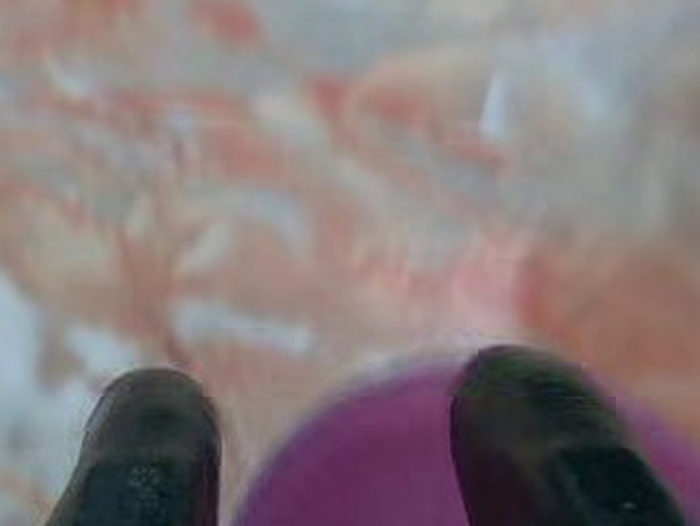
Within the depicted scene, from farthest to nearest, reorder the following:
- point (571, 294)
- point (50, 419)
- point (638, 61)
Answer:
point (638, 61) → point (571, 294) → point (50, 419)

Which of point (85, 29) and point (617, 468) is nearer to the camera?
point (617, 468)

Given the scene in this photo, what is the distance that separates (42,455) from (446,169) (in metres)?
0.142

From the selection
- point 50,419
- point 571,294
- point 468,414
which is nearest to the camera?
point 468,414

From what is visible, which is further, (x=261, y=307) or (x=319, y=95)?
(x=319, y=95)

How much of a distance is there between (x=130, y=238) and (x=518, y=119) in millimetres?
127

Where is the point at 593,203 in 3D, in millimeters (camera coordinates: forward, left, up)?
(266, -71, 17)

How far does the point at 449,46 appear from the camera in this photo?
0.300 metres

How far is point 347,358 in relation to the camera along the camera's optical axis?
22.3 centimetres

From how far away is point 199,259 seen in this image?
236mm

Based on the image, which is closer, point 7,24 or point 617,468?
point 617,468

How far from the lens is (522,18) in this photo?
0.312 metres

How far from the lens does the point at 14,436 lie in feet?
0.652

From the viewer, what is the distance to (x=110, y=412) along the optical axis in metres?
0.086

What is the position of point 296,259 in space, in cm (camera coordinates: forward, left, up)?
(24.0, 1.5, 0.0)

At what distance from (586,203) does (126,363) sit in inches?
5.58

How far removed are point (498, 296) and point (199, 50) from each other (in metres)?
0.125

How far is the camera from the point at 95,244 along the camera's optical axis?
0.235 m

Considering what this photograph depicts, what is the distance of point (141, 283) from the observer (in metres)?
0.229

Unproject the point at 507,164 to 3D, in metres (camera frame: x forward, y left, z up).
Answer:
(0.271, -0.047, 0.029)

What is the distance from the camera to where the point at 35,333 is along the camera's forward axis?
216 mm

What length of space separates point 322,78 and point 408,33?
0.037 metres

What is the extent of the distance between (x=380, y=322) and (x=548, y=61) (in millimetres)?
121
